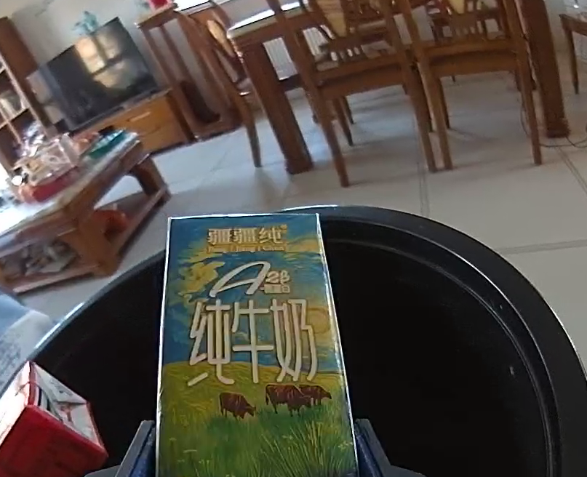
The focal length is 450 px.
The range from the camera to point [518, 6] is 151 cm.
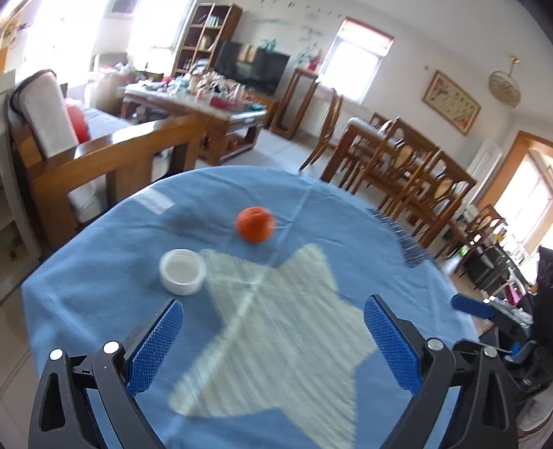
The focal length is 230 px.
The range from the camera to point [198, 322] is 15 cm.
